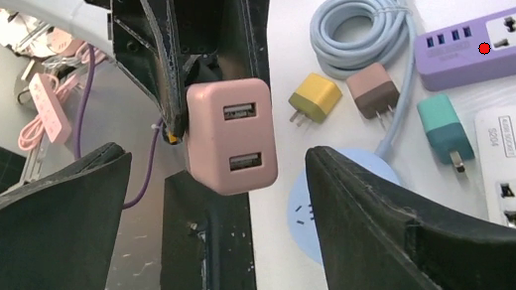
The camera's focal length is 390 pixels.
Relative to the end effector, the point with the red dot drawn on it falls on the right.
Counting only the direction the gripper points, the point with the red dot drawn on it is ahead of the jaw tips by 7 in.
